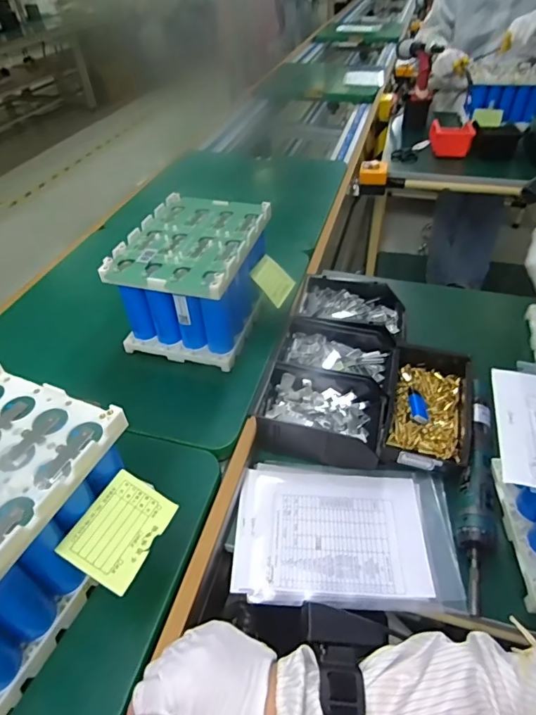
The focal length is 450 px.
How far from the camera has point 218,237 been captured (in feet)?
2.171

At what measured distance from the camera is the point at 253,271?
714 millimetres

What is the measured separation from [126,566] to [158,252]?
0.415m

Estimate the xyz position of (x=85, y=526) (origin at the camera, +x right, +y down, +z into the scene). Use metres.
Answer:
(-0.166, 0.154, 0.410)

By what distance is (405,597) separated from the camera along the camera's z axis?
47.8 cm

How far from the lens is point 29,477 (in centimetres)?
38.9

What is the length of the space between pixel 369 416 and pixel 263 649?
0.319m

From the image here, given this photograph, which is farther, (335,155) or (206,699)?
(335,155)

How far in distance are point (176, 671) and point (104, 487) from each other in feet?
0.555

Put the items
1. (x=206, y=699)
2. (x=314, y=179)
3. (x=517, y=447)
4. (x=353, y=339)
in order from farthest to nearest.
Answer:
(x=314, y=179)
(x=353, y=339)
(x=517, y=447)
(x=206, y=699)

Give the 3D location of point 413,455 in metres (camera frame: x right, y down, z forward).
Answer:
(0.183, 0.123, 0.566)

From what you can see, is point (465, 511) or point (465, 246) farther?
point (465, 246)

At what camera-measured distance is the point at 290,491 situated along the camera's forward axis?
1.894 feet

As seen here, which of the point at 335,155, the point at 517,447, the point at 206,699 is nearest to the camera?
the point at 206,699

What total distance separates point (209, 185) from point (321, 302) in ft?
2.116

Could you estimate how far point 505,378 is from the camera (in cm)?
48.7

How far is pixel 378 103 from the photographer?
1.689 metres

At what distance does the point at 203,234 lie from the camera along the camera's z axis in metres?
0.672

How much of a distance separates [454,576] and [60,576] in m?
0.406

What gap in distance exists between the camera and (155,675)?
359 millimetres

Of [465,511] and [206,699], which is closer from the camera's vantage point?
[206,699]

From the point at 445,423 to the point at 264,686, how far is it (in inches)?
15.28

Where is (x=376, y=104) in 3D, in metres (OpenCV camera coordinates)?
(0.409, -0.952, 1.694)
